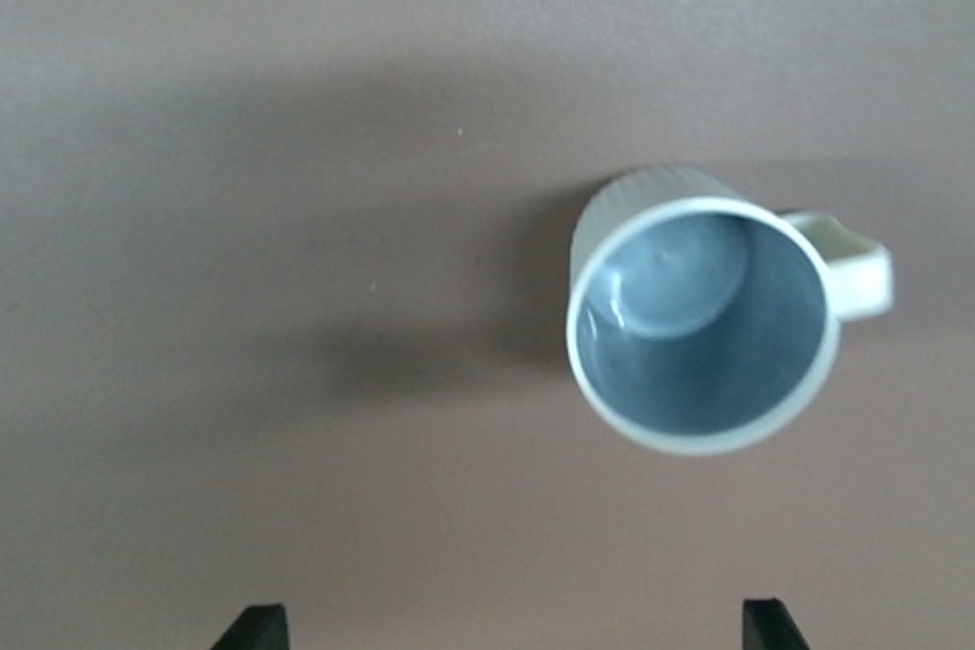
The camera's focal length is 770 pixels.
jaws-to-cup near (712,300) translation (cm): 7.4 right; 5.4 up; 17.2 forward
